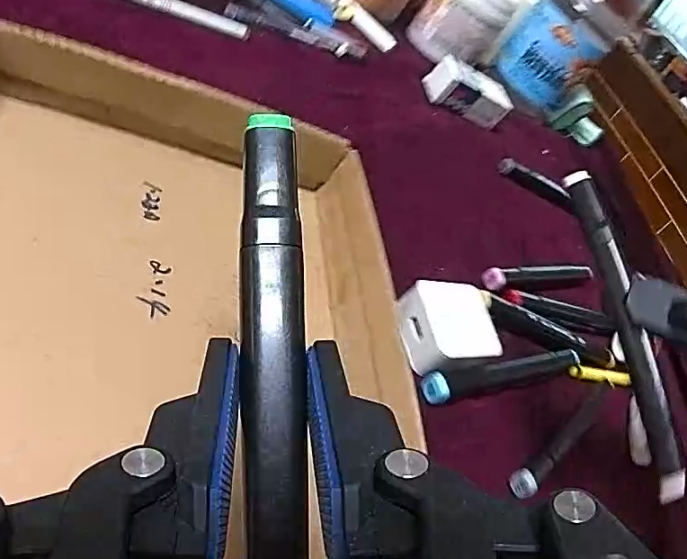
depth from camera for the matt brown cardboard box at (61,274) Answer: 20.1cm
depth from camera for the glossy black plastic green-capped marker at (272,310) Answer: 11.9cm
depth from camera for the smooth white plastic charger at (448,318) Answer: 28.7cm
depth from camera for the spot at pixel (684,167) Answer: 105.3cm
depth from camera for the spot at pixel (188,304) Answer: 22.7cm
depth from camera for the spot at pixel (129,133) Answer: 26.0cm
